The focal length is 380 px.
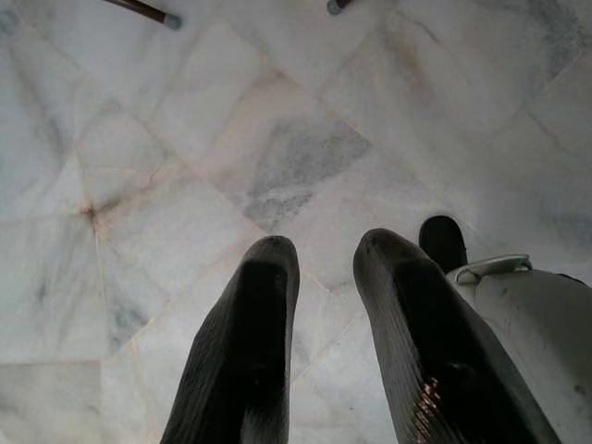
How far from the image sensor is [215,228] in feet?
2.444

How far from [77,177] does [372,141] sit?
649 millimetres

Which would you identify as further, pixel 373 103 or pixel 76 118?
pixel 76 118

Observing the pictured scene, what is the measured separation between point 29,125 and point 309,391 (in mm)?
869

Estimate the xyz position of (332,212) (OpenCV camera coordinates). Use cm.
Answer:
(6.1, -2.0, 68.7)

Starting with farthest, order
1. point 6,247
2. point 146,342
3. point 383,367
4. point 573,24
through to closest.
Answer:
point 6,247 → point 146,342 → point 573,24 → point 383,367

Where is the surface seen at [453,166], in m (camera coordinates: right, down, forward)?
(0.265, -0.098, 0.642)

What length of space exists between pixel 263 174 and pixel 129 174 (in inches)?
11.97

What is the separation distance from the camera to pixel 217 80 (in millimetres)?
744

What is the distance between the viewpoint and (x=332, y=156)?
0.687 meters

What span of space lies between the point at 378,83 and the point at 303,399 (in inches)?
23.46

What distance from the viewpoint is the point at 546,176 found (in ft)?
2.011

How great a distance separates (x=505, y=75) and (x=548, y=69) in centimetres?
6.6

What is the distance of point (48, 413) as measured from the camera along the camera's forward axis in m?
0.858

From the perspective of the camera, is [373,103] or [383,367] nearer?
[383,367]

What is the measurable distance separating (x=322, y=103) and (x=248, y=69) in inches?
6.48

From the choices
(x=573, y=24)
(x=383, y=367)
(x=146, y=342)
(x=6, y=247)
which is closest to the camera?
(x=383, y=367)

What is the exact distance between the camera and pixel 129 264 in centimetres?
79.6

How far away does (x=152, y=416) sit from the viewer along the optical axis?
2.585 ft

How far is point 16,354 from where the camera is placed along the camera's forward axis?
877mm

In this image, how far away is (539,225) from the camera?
2.019 ft

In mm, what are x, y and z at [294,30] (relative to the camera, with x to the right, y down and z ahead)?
(-9, -363, 704)

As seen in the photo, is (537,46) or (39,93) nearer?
(537,46)
